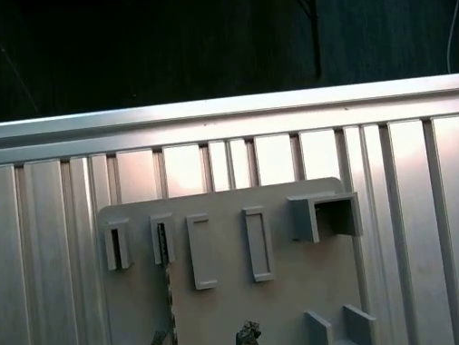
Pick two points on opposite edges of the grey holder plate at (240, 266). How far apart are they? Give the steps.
Physical size ≈ 20.7 cm
Edges: (110, 313), (357, 281)
Apparent size = √((357 − 110)² + (313 − 281)²) = 249 px
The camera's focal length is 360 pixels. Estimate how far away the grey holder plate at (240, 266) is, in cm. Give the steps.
Distance = focal length × physical size / apparent size = 360 × 20.7 / 249 = 29.9 cm
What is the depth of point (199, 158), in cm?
30.9
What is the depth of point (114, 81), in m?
1.137
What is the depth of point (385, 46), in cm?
116.5
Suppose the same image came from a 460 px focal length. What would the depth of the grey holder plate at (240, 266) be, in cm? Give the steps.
Distance = focal length × physical size / apparent size = 460 × 20.7 / 249 = 38.2 cm
